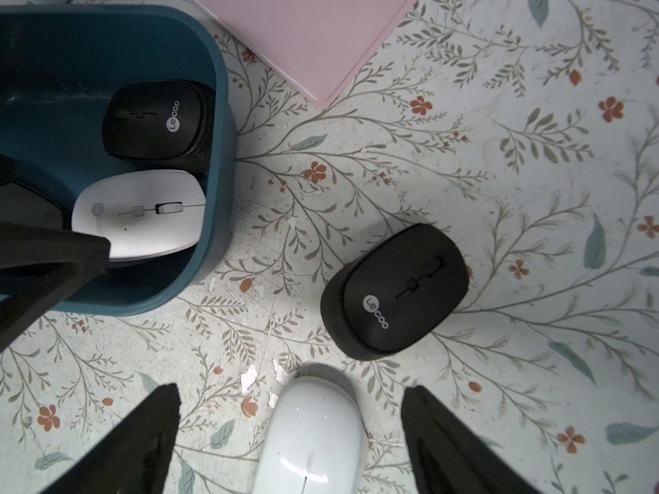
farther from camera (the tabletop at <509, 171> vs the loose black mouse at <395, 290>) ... The tabletop.
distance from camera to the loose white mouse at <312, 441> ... 16.8 centimeters.
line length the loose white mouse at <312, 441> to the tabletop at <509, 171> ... 21.4 centimeters.
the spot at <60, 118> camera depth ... 19.9 centimeters.
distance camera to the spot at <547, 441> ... 20.0 centimeters.
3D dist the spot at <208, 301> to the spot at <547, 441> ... 24.1 centimeters.
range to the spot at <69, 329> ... 19.0 centimeters.
